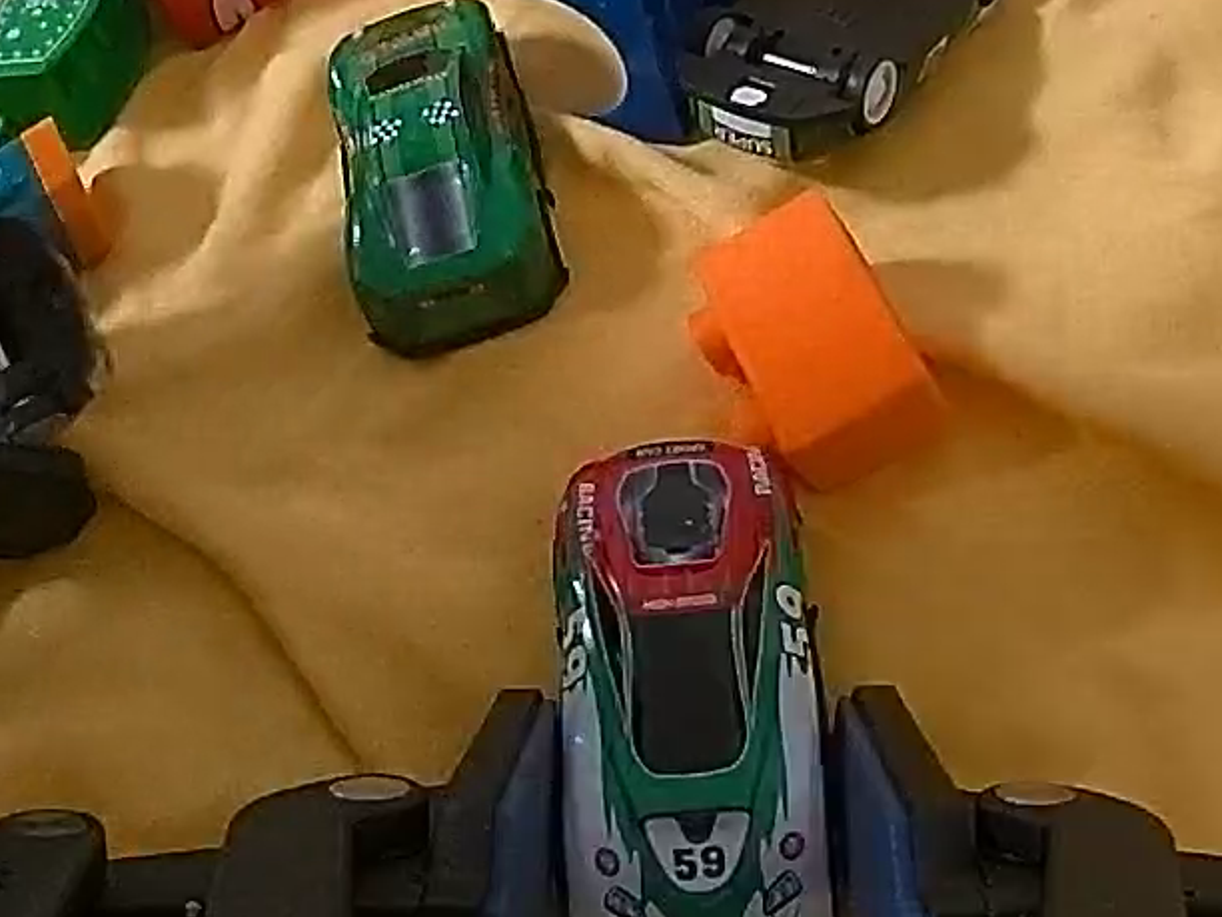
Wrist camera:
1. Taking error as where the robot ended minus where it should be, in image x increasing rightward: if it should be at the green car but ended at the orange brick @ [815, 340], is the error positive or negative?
positive
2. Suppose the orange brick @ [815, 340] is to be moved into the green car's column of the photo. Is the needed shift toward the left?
yes
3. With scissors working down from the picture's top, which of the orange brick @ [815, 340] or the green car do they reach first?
the green car
